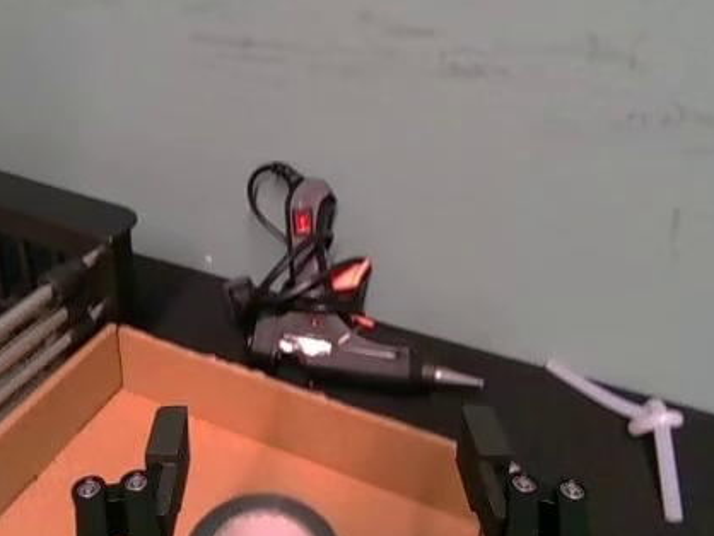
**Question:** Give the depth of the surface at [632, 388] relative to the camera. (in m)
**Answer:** Maybe 0.386 m.

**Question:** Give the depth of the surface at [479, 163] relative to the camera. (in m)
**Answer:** Maybe 0.345 m.

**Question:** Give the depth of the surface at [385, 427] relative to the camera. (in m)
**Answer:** Maybe 0.300 m.

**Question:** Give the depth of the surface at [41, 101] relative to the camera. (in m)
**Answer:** Maybe 0.425 m.

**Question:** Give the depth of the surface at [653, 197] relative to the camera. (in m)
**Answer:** Maybe 0.326 m.

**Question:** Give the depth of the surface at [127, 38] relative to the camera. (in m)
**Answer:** Maybe 0.379 m.

